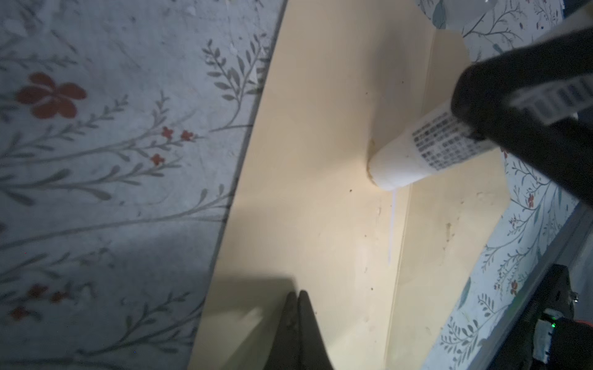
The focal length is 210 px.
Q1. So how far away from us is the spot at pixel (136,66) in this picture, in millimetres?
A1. 74 millimetres

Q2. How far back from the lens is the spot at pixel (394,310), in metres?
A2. 0.129 metres

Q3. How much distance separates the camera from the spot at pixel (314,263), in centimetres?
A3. 10.4 centimetres

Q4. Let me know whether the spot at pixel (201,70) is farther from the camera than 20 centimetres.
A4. nope

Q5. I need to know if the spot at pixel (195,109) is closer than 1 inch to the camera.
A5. nope

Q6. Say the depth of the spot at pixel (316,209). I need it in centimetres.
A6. 10.4 centimetres

